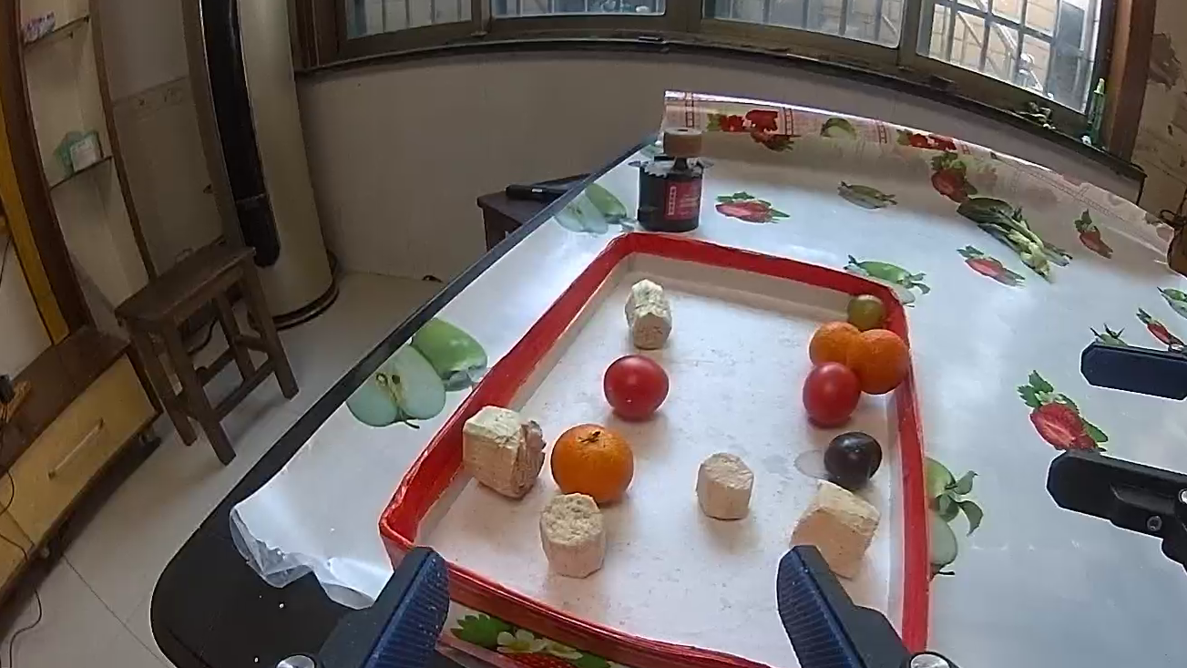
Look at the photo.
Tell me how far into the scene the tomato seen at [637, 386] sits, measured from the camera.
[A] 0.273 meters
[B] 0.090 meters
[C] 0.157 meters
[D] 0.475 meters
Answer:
A
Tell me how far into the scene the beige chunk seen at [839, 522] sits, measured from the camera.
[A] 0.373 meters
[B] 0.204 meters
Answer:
B
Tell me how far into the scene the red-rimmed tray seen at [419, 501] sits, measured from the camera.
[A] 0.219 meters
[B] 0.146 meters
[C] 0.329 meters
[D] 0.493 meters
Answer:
A
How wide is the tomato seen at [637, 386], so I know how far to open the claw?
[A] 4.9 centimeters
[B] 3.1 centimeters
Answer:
B
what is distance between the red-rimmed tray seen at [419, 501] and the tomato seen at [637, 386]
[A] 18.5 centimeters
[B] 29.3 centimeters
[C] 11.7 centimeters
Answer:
C
